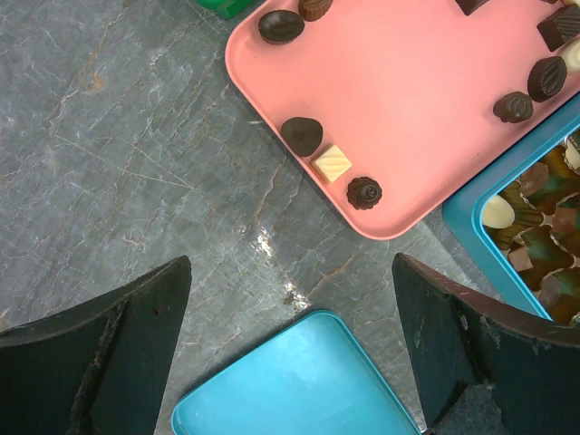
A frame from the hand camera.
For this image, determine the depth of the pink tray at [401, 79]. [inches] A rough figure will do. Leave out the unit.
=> 12
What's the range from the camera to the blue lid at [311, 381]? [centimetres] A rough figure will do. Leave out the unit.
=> 33
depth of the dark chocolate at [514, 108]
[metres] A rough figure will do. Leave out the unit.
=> 0.29
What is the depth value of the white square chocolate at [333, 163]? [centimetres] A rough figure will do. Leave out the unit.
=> 29
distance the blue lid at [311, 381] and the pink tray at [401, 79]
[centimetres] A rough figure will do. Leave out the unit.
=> 28
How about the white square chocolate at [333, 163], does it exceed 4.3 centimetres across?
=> no
